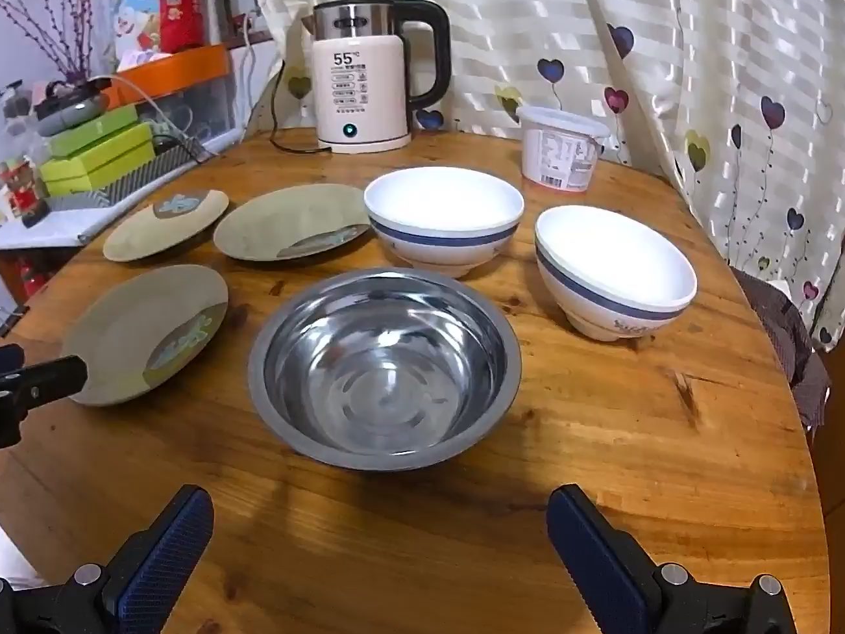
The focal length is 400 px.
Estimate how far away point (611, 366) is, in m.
0.221
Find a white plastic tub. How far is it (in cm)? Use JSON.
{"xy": [559, 143], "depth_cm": 35.7}
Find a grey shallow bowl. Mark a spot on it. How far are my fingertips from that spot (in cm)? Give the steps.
Where the fingertips would meet: pixel (380, 482), depth ~ 12.9 cm
Grey shallow bowl: pixel (383, 369), depth ~ 22.5 cm
Forward = object depth - fingertip depth = 22.5 - 12.9 = 9.6 cm
Right of the fingertips ~ 0.2 cm
Down from the fingertips ~ -3.8 cm
Distance = sqrt(forward**2 + right**2 + down**2) = sqrt(9.6**2 + 0.2**2 + (-3.8)**2) = 10.3 cm
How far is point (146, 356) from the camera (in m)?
0.246
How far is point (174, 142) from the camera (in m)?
0.591
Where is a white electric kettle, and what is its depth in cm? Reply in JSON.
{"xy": [365, 102], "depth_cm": 45.5}
